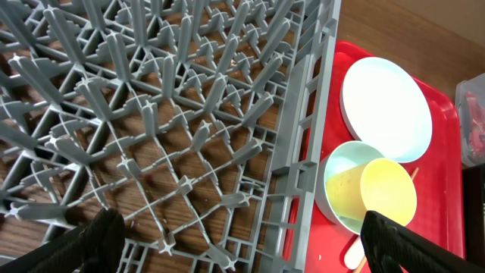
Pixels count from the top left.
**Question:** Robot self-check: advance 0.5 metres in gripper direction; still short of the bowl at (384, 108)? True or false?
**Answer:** False.

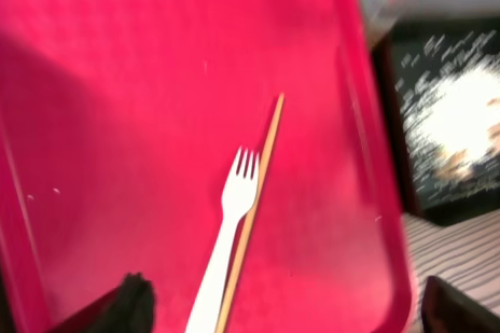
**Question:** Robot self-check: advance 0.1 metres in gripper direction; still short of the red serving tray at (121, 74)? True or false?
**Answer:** True.

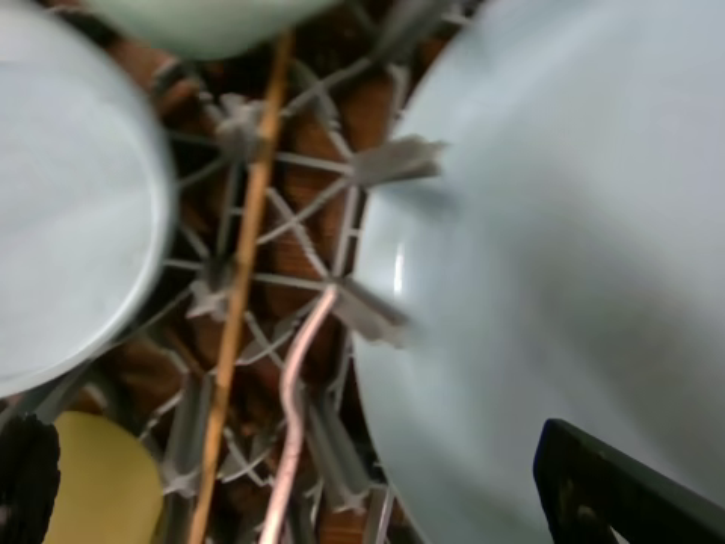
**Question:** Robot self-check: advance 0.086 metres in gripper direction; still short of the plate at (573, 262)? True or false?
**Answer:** False.

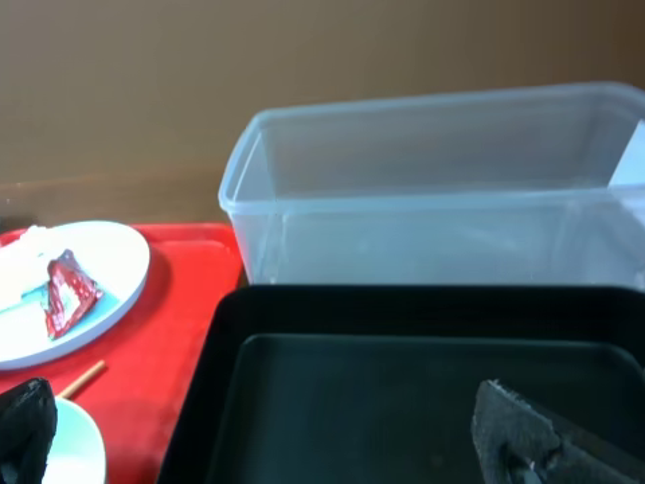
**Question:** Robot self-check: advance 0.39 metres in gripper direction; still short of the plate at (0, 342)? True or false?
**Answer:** False.

